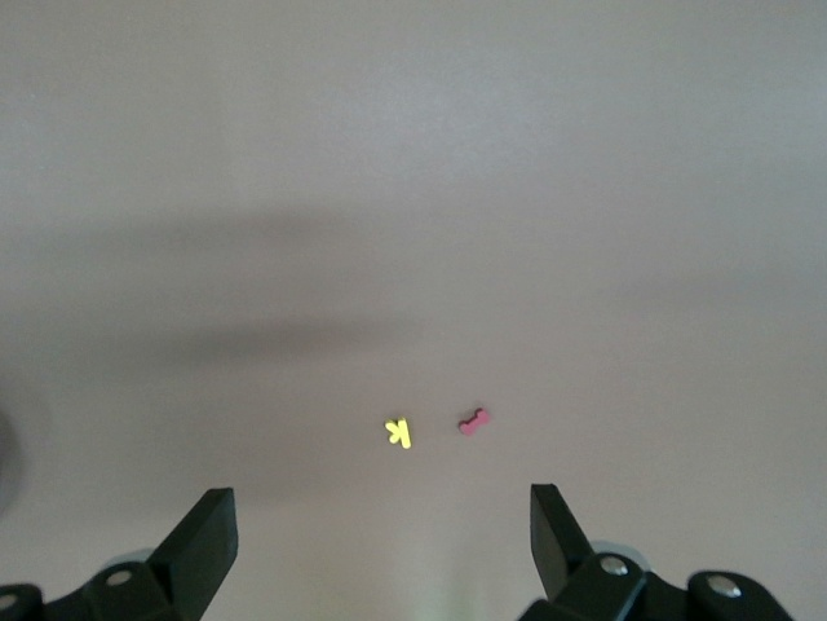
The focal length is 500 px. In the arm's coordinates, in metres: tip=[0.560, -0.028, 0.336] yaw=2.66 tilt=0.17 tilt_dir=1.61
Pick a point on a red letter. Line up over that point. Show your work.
Red letter: pixel (474, 419)
Where the gripper would land: (371, 283)
Error right in the picture ≈ 0.105 m
Error up in the picture ≈ -0.151 m
Picture right, in the arm's axes = (cos(yaw), sin(yaw)) = (cos(2.66), sin(2.66)) = (-0.886, 0.463)
Picture up, in the arm's axes = (-sin(yaw), cos(yaw)) = (-0.463, -0.886)
Move = error right × picture right + error up × picture up = 0.105 × (-0.886, 0.463) + (-0.151) × (-0.463, -0.886) = (-0.023, 0.182) m
New position = tip + move = (0.560, -0.028) + (-0.023, 0.182) = (0.537, 0.154) m
Length of the move = √((-0.023)² + 0.182²) = 0.183 m
Lined up to begin with (within 0.02 m)? 0.183 ≥ 0.02, so no
